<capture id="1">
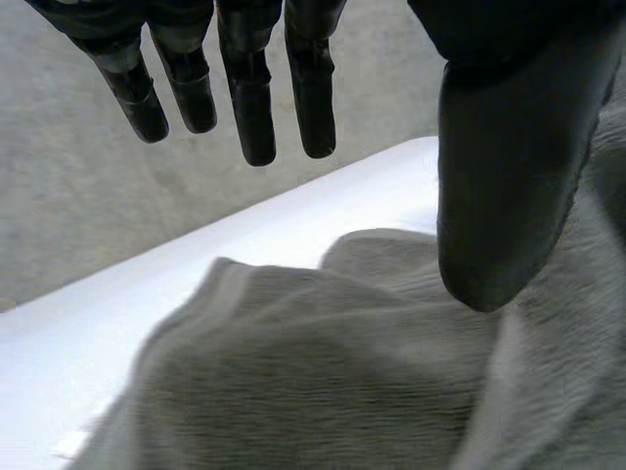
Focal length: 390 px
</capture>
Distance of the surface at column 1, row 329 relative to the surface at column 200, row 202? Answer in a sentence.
That's roughly 34.6 centimetres.

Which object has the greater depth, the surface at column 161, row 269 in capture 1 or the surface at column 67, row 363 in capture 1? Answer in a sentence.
It would be the surface at column 161, row 269 in capture 1.

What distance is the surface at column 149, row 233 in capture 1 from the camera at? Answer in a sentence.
Its depth is about 67.1 centimetres.

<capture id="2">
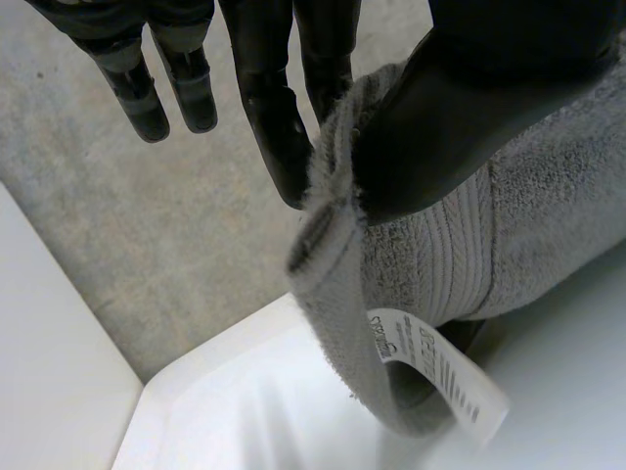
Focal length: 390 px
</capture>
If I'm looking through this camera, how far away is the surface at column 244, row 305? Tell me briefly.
Roughly 65.5 centimetres from the viewpoint.

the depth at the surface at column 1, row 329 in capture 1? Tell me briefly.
50.3 centimetres or so.

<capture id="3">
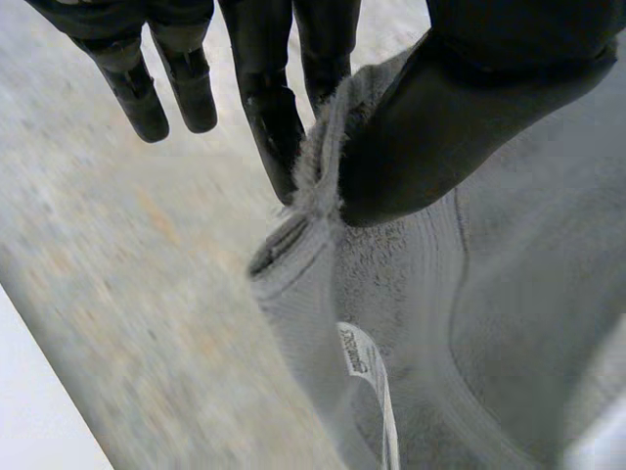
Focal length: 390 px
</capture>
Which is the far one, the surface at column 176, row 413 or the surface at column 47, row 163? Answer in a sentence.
That would be the surface at column 47, row 163.

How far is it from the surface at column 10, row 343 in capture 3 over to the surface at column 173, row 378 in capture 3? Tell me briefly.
Looks like 22.2 centimetres.

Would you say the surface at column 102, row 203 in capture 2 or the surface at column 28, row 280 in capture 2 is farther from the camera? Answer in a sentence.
The surface at column 102, row 203 in capture 2 is further away.

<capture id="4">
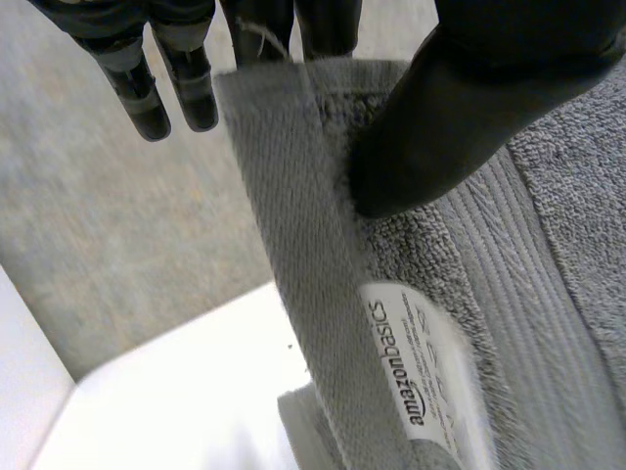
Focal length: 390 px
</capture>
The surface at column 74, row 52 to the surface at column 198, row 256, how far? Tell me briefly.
Roughly 35.1 centimetres in a straight line.

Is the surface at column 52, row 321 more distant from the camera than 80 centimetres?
no

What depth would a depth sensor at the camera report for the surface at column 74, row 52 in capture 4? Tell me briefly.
55.7 centimetres or so.

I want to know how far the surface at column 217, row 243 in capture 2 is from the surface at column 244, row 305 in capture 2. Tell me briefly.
Around 11.6 centimetres, point to point.

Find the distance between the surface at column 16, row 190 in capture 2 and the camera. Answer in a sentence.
I'd estimate 55.7 centimetres.

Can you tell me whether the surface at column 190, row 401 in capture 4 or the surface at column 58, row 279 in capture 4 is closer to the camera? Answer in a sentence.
I'd say the surface at column 190, row 401 in capture 4.

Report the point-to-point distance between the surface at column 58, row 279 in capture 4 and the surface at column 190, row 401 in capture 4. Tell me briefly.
Somewhere around 34.6 centimetres.

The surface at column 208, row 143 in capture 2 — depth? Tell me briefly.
Around 61.4 centimetres.

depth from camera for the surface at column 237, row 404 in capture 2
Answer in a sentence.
It's roughly 38.3 centimetres from the lens.

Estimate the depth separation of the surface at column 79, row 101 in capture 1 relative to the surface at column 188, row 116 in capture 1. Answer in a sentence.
It's 39.8 centimetres farther away.

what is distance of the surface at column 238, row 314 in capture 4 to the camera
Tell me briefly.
Close to 58.4 centimetres.

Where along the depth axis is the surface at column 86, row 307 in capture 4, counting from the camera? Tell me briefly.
Approximately 60.2 centimetres.

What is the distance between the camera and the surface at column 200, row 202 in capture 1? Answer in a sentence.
Its depth is about 71.3 centimetres.

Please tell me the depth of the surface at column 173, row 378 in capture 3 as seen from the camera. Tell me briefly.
Maybe 50.6 centimetres.

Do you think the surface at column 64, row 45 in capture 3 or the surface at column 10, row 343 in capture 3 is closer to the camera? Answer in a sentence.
The surface at column 10, row 343 in capture 3 is closer.

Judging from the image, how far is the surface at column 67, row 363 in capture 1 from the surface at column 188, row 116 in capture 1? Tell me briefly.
About 32.5 centimetres apart.

